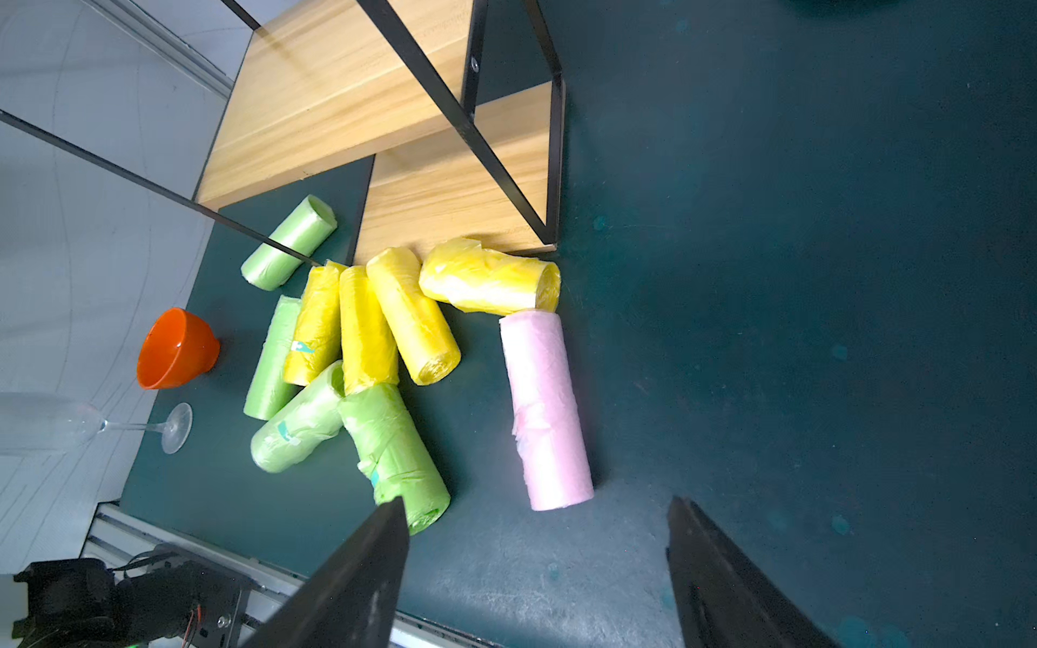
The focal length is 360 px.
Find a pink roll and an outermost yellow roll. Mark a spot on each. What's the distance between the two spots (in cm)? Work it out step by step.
Pink roll: pixel (549, 435), depth ≈ 26.7 cm
Outermost yellow roll: pixel (430, 352), depth ≈ 34.2 cm
Offset across the image ≈ 11.8 cm
Depth offset = 34.2 - 26.7 = 7.5 cm
Total distance = √(offset across the image² + depth offset²) = √(11.8² + 7.5²) = 14.0 cm
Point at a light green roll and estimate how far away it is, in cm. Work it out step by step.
Position in the image: (397, 466)
Edges: (360, 391), (426, 527)
Apparent size = √((426 - 360)² + (527 - 391)²) = 151 px
True size ≈ 13.1 cm
Distance = focal length · true size / apparent size = 360 · 13.1 / 151 = 31.2 cm
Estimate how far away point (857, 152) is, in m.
0.276
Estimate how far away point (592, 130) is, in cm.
38.0
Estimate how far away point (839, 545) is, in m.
0.223
